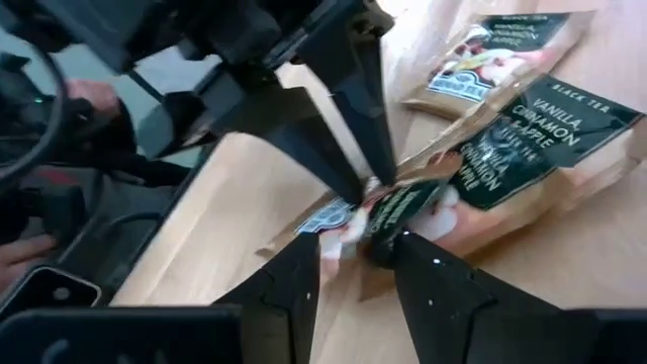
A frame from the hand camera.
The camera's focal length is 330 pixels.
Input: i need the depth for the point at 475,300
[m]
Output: 0.061 m.
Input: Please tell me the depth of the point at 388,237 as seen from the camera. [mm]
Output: 119 mm.
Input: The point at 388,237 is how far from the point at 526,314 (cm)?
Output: 7.3 cm.
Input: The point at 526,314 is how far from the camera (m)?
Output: 0.047 m.
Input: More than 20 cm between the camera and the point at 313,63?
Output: No.
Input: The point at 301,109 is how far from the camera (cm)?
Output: 14.8 cm.
